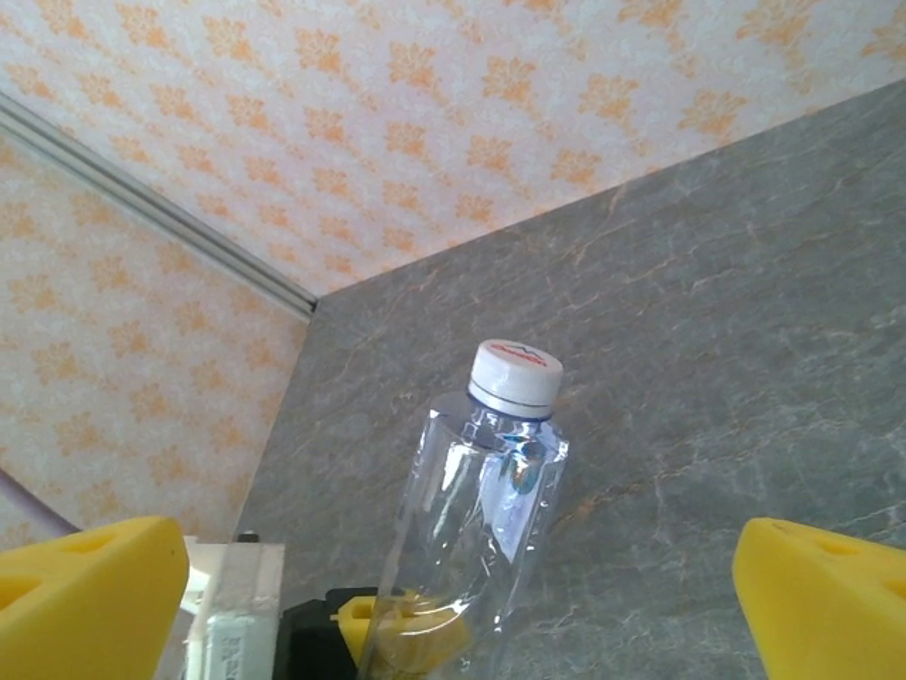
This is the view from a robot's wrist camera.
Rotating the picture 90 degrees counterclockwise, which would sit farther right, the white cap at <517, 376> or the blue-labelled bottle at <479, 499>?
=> The blue-labelled bottle
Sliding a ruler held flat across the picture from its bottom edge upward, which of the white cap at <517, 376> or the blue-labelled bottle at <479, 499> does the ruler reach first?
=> The blue-labelled bottle
